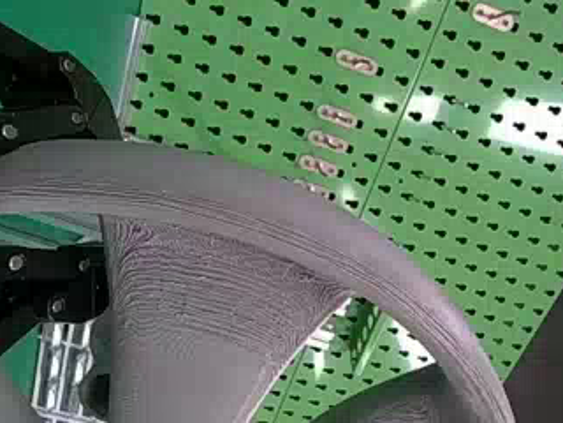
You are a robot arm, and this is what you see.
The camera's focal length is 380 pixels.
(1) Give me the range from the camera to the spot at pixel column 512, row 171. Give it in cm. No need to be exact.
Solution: 73
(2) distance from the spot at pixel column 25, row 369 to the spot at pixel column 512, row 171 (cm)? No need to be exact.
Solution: 98
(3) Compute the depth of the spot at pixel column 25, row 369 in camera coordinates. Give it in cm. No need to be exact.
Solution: 68
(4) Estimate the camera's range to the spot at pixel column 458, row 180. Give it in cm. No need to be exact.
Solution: 74
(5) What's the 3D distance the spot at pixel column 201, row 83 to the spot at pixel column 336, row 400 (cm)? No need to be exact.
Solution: 78
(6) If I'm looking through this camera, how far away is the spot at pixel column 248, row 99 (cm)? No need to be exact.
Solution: 70
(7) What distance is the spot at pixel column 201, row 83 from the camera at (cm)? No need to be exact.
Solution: 69
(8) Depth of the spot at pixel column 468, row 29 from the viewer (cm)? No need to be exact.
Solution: 66
